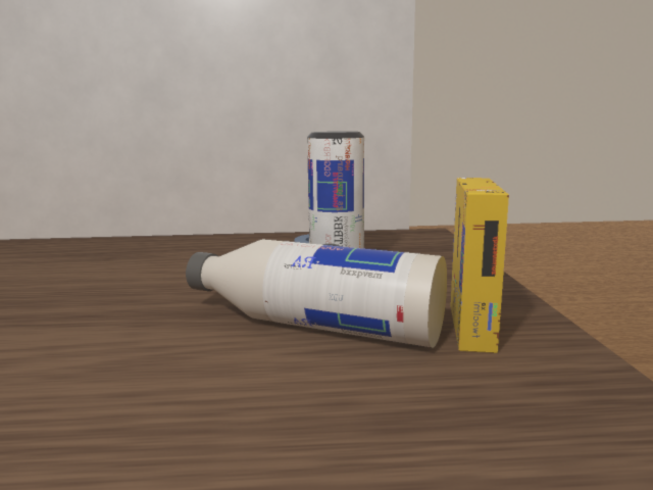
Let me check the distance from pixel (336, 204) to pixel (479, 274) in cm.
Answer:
Approximately 17.9 cm
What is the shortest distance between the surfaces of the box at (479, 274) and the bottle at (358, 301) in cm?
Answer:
Approximately 0.7 cm
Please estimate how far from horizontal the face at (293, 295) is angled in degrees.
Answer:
Approximately 86°
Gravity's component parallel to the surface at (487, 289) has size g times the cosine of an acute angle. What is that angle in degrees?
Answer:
Approximately 0°
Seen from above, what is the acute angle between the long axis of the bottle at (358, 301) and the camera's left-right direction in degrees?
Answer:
Approximately 24°
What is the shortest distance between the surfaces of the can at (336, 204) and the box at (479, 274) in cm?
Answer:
Approximately 10.9 cm
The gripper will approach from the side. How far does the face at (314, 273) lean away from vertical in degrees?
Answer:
Approximately 37°
